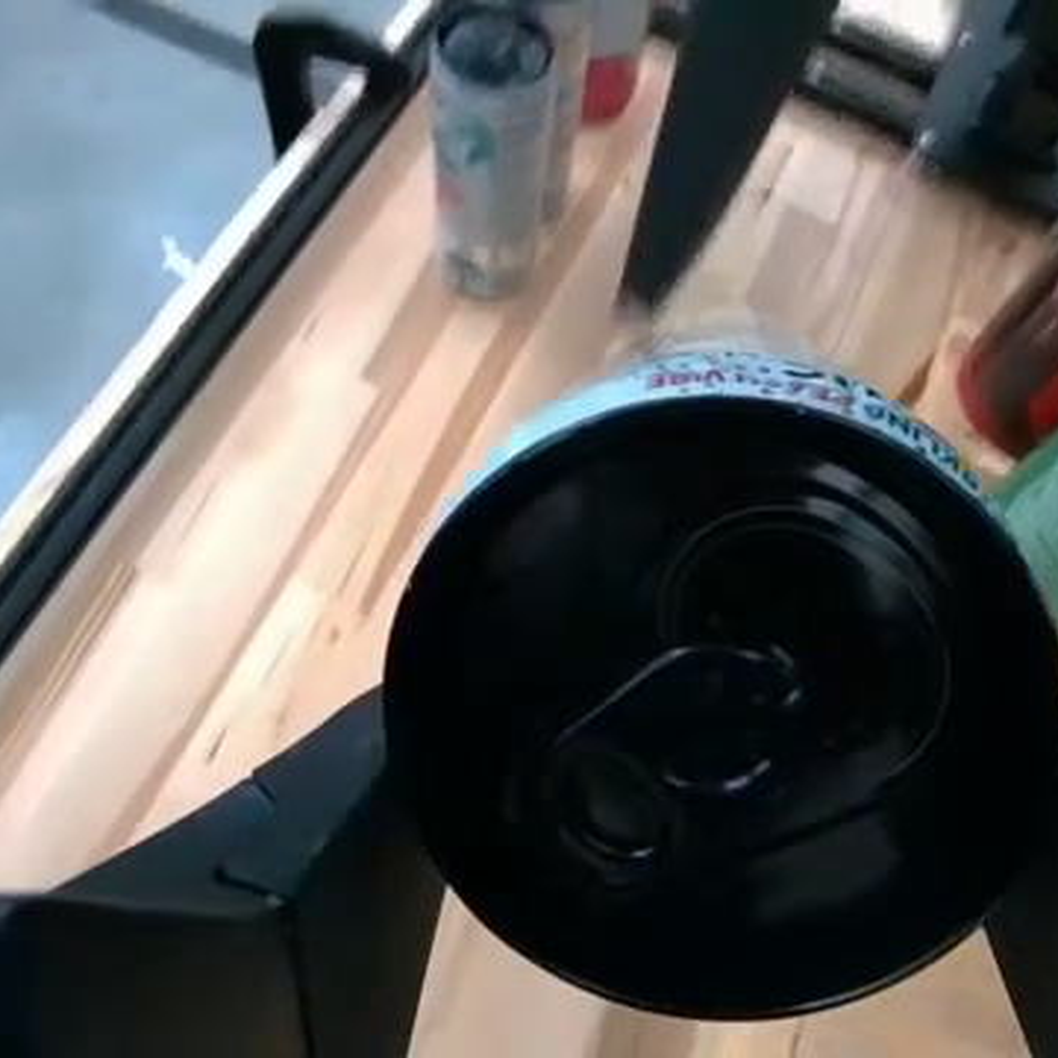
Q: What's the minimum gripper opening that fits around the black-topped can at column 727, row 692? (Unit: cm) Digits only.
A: 5.4
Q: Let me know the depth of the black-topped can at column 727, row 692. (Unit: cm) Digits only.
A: 8.0
